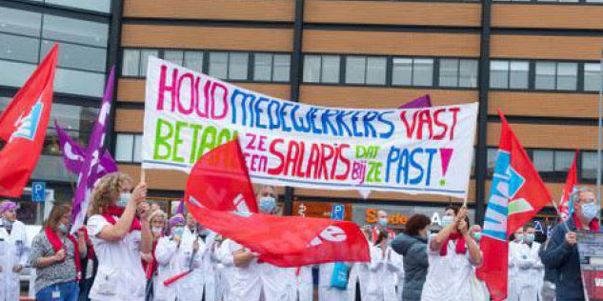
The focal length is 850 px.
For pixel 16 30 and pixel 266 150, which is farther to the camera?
pixel 16 30

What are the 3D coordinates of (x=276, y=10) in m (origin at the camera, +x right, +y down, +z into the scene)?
(-1.08, -6.13, 37.27)

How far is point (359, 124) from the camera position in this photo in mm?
8589

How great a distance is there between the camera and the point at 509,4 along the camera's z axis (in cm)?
3627

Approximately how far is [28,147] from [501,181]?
497 cm

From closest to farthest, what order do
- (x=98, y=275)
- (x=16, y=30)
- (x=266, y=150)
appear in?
(x=98, y=275), (x=266, y=150), (x=16, y=30)

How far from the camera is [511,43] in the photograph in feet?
119

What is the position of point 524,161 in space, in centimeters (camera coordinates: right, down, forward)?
(238, 12, 901)

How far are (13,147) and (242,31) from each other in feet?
94.5

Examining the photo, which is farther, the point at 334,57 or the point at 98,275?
the point at 334,57

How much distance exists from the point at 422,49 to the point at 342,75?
11.9ft

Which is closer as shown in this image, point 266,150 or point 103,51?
point 266,150

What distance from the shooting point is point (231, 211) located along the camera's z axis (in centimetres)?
727

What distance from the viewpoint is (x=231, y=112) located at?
8.11 m

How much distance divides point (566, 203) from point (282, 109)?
8167 mm

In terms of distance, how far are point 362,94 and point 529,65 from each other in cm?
725

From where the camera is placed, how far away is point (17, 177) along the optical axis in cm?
886

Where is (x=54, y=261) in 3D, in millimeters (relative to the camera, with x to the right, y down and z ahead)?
(-2767, 1246, 9587)

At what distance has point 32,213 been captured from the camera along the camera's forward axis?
35782 mm

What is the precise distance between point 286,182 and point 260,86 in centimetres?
2934

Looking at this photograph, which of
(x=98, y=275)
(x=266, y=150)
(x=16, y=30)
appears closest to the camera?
(x=98, y=275)

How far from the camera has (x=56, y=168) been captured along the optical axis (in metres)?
36.4

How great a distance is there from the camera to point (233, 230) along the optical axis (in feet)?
23.2
